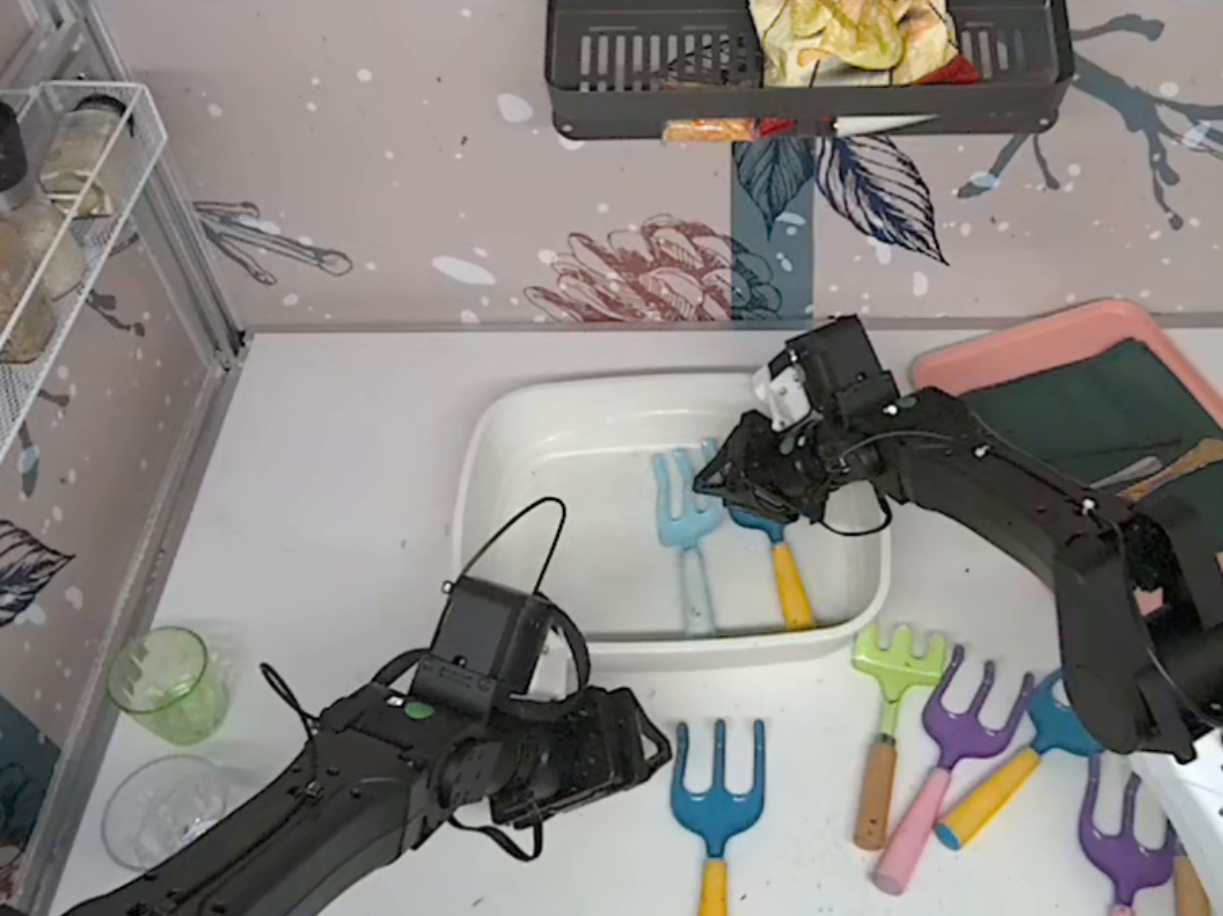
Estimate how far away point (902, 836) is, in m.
0.88
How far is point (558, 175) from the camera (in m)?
1.15
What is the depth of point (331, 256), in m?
1.22
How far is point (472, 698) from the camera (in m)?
0.68
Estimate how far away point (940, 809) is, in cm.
89.6
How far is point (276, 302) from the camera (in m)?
1.25
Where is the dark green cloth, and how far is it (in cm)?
(1122, 395), 116.4 cm
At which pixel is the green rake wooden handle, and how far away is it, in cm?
(896, 667), 97.7 cm
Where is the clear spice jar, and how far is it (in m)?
(83, 155), 0.866 m
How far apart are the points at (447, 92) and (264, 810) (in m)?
0.72
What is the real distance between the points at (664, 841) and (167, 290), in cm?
74.5
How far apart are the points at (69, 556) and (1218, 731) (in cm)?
91.2
